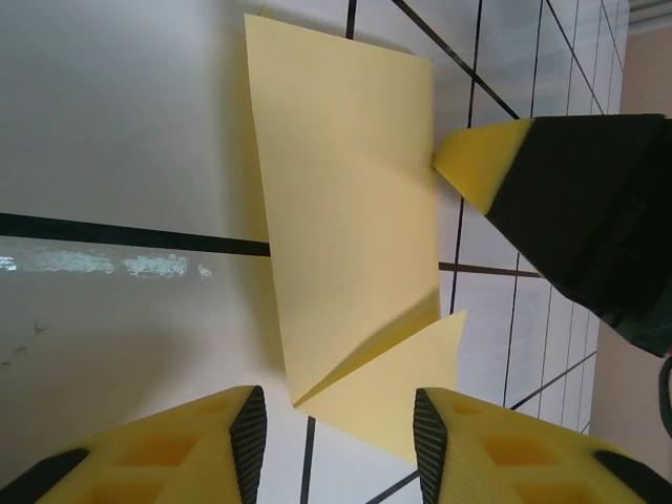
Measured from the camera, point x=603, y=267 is 13.6 centimeters away.
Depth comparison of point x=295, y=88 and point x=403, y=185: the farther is point x=403, y=185.
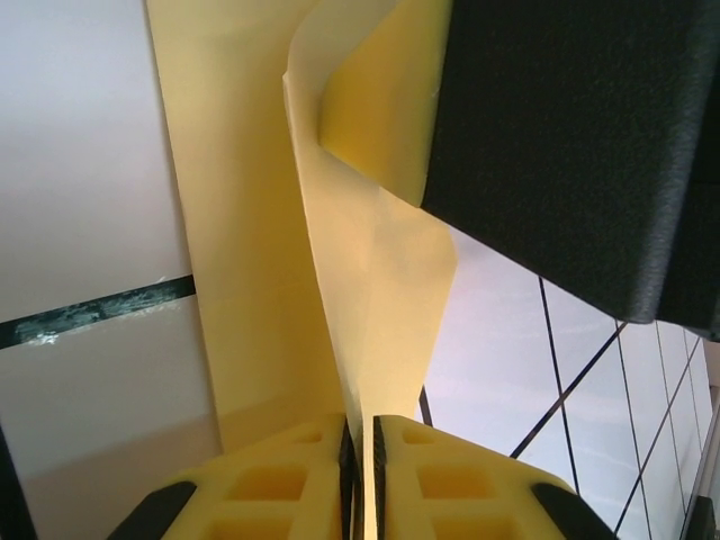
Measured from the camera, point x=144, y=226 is 8.5 centimeters away.
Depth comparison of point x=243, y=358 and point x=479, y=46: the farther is point x=243, y=358.
